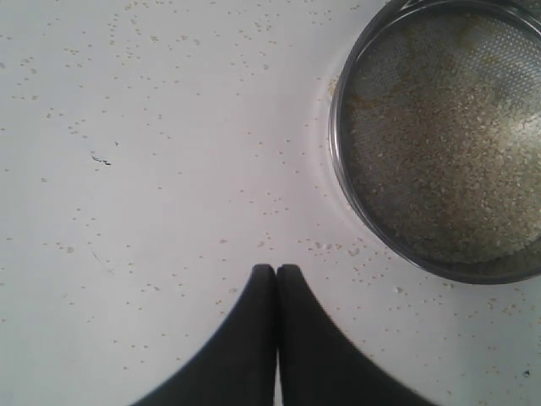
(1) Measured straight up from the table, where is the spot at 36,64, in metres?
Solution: 0.000 metres
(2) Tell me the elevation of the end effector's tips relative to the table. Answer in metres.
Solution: 0.196 metres
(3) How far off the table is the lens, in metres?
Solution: 0.315 metres
